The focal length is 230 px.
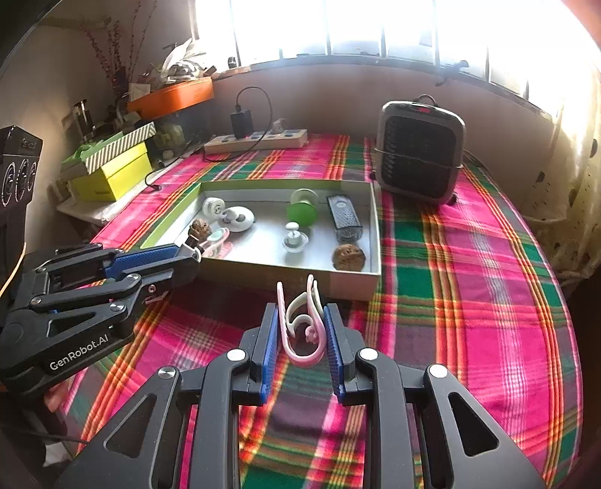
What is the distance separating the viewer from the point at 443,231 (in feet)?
0.779

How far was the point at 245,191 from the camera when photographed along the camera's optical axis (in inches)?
12.03

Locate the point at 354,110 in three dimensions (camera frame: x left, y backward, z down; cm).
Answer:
(-14.2, -49.6, -35.8)

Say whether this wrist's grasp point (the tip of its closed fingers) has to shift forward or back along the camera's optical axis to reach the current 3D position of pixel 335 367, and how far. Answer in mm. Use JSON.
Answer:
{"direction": "back", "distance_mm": 53}

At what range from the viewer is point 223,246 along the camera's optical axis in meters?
0.243

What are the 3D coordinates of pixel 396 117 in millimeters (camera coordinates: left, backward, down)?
(-119, -228, -164)

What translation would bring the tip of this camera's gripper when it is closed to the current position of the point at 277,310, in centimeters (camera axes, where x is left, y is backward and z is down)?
(1.2, 1.6, -0.7)

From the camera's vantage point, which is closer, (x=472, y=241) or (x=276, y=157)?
(x=472, y=241)

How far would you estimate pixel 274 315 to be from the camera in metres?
0.107

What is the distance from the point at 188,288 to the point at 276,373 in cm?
12.5

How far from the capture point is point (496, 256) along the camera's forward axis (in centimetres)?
20.1

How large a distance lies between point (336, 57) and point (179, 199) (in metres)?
0.499

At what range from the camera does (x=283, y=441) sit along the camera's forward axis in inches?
4.43

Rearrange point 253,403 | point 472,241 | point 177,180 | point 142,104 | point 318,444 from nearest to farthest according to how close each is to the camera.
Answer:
1. point 253,403
2. point 318,444
3. point 472,241
4. point 177,180
5. point 142,104

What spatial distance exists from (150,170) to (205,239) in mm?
432

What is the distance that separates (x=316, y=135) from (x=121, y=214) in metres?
0.486

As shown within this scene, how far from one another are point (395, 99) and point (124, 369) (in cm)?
68.6

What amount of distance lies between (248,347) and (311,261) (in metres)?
0.145

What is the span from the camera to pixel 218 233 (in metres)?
0.234

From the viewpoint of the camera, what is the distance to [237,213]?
0.257m

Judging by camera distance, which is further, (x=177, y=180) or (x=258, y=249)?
(x=177, y=180)

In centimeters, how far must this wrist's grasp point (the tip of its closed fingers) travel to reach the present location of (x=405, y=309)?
10.0

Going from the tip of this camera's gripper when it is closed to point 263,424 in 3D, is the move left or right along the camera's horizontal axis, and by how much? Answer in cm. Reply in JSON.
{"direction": "left", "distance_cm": 2.4}

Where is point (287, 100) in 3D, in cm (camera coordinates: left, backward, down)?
(3.0, -53.3, -41.2)

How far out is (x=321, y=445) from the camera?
0.108 m

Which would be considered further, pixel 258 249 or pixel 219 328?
pixel 258 249

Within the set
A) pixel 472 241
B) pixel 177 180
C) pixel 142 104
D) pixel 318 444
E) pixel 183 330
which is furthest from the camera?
pixel 142 104
